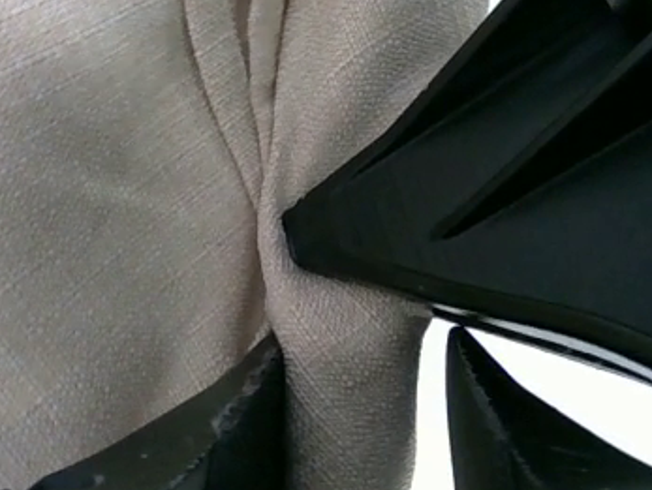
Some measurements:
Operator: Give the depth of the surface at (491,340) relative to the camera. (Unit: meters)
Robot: Close to 0.197 m.
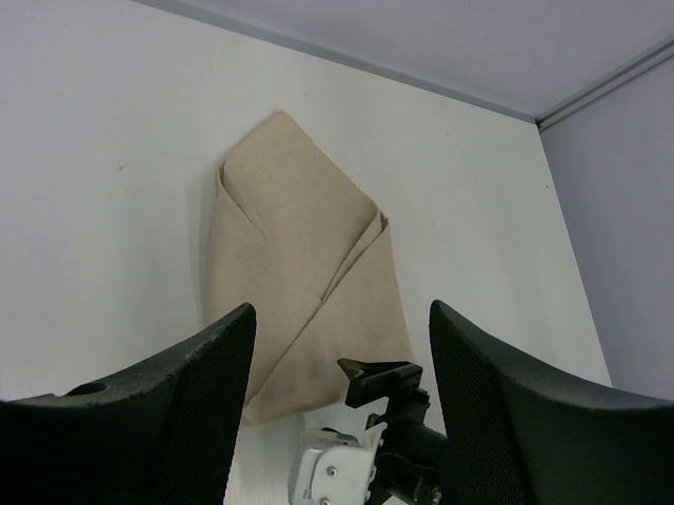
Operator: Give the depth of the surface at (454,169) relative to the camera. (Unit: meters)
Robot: Close to 0.666 m.
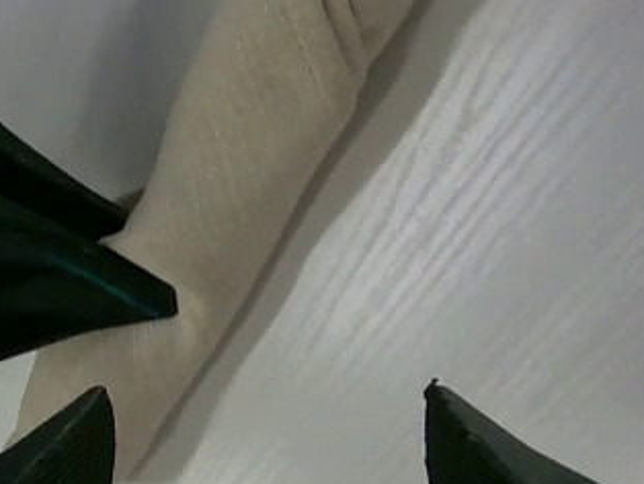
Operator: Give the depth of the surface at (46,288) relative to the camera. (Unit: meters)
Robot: Close to 0.233 m.
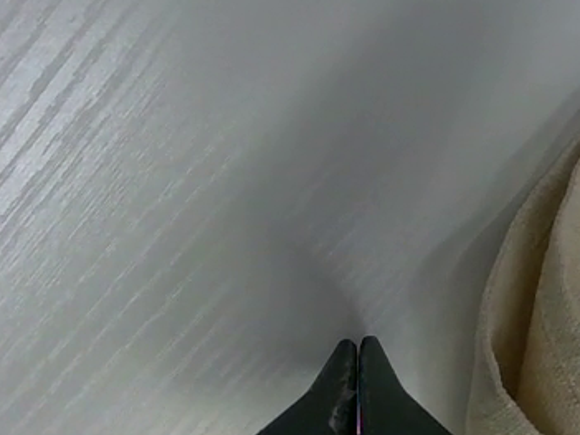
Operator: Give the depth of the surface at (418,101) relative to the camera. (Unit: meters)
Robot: Close to 0.139 m.
